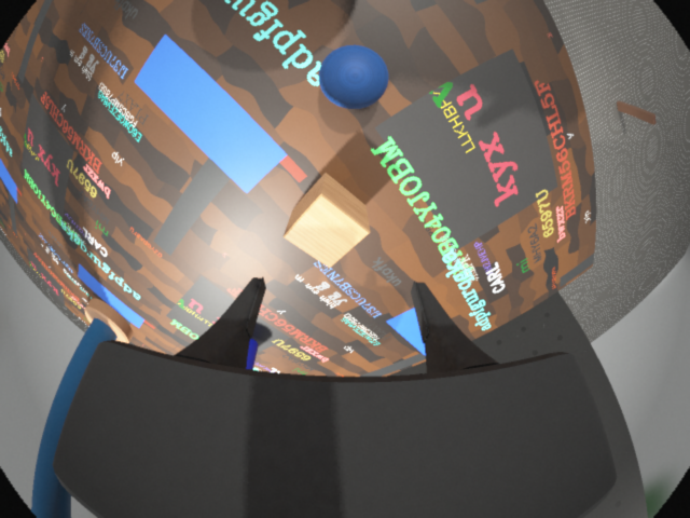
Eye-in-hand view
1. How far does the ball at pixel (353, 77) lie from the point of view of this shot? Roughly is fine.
About 3 inches.
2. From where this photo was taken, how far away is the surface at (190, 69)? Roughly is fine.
That's 4 inches.
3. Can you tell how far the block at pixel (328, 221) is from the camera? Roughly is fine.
The camera is 5 inches from the block at pixel (328, 221).
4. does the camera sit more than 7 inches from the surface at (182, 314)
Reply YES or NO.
YES
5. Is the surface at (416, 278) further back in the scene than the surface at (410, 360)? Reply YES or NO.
NO
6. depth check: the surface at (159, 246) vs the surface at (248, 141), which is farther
The more distant is the surface at (159, 246).
